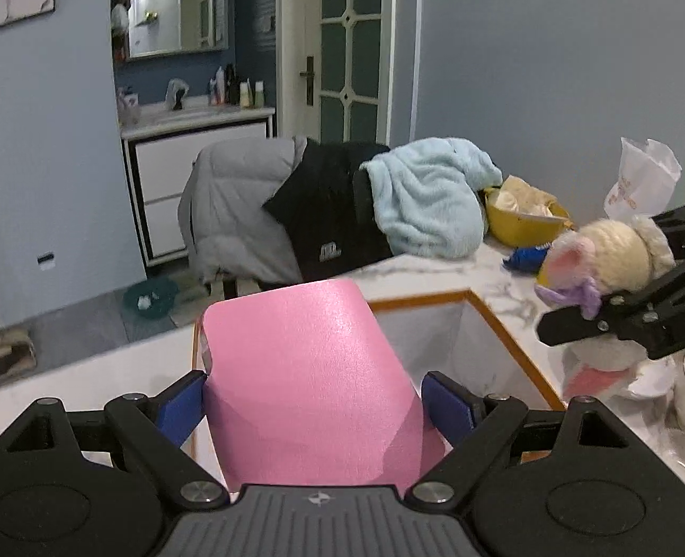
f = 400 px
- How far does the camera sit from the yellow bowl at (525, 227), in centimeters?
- Around 72.4cm.
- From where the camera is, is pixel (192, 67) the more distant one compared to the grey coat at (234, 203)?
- Yes.
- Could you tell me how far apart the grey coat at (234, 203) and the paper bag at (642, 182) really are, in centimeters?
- Around 83.5cm.
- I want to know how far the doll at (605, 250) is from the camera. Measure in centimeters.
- Around 15.8cm.
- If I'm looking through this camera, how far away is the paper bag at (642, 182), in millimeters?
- Around 468mm.
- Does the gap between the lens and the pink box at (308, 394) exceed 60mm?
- Yes.
